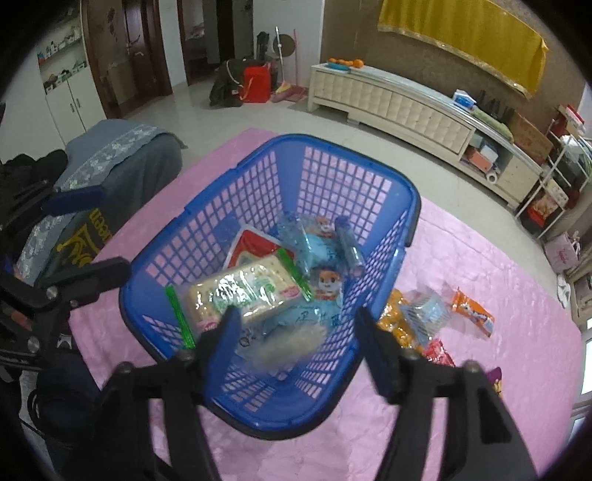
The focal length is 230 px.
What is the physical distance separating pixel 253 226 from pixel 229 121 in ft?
4.575

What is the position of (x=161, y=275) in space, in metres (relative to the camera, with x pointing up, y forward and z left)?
(-0.020, 0.171, 0.119)

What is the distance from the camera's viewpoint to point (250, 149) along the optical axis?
422 mm

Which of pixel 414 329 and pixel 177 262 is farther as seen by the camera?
pixel 414 329

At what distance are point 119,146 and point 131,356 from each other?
60.6 cm

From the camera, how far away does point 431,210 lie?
348 mm

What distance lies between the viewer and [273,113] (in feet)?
4.464

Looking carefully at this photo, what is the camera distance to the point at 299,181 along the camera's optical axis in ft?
0.915

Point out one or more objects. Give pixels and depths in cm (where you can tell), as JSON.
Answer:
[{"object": "pale blue-and-clear packet", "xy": [429, 311]}, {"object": "blue basket", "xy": [403, 200], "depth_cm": 20.4}, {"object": "clear-wrapped cracker pack", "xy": [285, 342]}, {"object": "orange bag", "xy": [396, 315], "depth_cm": 24.5}, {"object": "orange packet", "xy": [472, 313], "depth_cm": 22.5}, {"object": "light-blue packet", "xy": [318, 318], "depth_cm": 21.3}]

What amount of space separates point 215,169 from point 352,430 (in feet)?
1.495

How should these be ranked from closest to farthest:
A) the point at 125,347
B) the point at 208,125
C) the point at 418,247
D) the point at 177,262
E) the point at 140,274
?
the point at 140,274
the point at 177,262
the point at 125,347
the point at 418,247
the point at 208,125

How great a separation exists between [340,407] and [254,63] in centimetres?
190.3

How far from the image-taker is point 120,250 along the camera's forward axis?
0.943 ft

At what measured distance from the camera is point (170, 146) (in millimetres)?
532

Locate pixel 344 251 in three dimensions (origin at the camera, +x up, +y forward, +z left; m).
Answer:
(0.000, 0.249, -0.053)

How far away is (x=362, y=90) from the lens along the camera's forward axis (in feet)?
3.545

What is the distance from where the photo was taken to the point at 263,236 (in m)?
0.255

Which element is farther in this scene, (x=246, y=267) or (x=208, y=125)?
(x=208, y=125)
